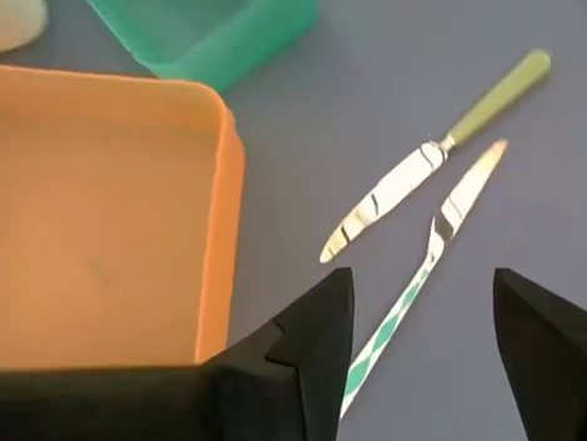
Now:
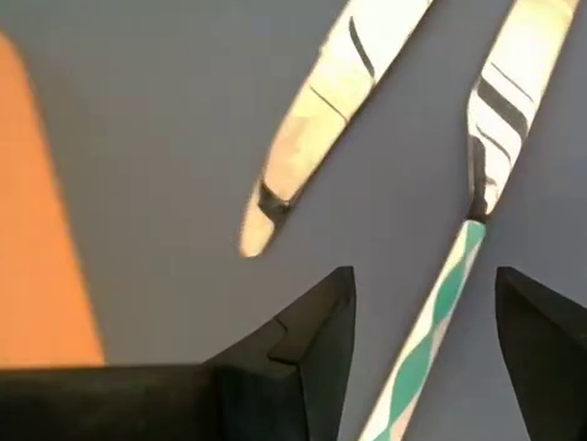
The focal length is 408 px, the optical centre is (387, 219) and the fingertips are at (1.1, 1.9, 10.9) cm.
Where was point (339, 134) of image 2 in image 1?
[361, 231]
